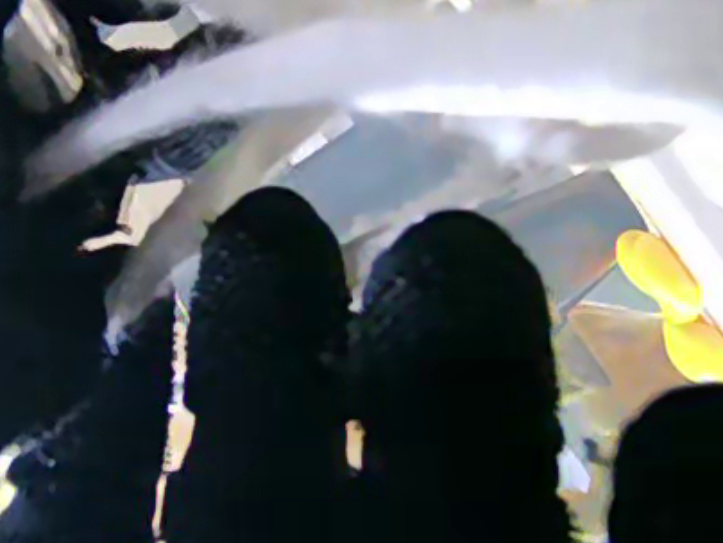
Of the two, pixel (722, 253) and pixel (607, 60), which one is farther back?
That would be pixel (722, 253).
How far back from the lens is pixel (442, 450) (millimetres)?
I'd estimate 108 millimetres.
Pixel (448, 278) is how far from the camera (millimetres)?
Depth: 117 millimetres.
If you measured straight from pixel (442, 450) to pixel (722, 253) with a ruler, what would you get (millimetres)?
Best guess: 414 millimetres.
